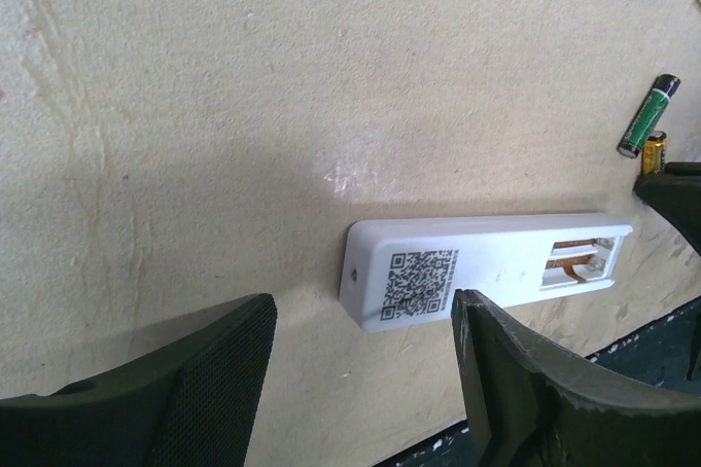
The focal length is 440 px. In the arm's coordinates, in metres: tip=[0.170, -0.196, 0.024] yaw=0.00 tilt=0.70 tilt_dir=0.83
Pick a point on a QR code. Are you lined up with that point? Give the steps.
QR code: pixel (420, 271)
Spot straight below the gripper: (368, 296)
Error right in the picture ≈ 0.019 m
Error up in the picture ≈ 0.006 m
Picture right, in the arm's axes = (cos(yaw), sin(yaw)) = (cos(0.00), sin(0.00)) = (1.000, 0.000)
Picture up, in the arm's axes = (-sin(yaw), cos(yaw)) = (0.000, 1.000)
Move = error right × picture right + error up × picture up = 0.019 × (1.000, 0.000) + 0.006 × (0.000, 1.000) = (0.019, 0.006) m
New position = tip + move = (0.170, -0.196) + (0.019, 0.006) = (0.189, -0.190) m
Distance to move = √(0.019² + 0.006²) = 0.01992 m
Lined up (within 0.02 m)? 0.01992 < 0.02, so yes
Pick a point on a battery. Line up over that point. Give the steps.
Battery: pixel (663, 91)
Spot straight below the gripper: (368, 296)
Error right in the picture ≈ 0.171 m
Error up in the picture ≈ 0.063 m
Picture right, in the arm's axes = (cos(yaw), sin(yaw)) = (cos(0.00), sin(0.00)) = (1.000, 0.000)
Picture up, in the arm's axes = (-sin(yaw), cos(yaw)) = (0.000, 1.000)
Move = error right × picture right + error up × picture up = 0.171 × (1.000, 0.000) + 0.063 × (0.000, 1.000) = (0.171, 0.063) m
New position = tip + move = (0.170, -0.196) + (0.171, 0.063) = (0.341, -0.133) m
Distance to move = √(0.171² + 0.063²) = 0.182 m
Lined up before moving (within 0.02 m)? 0.182 ≥ 0.02, so no
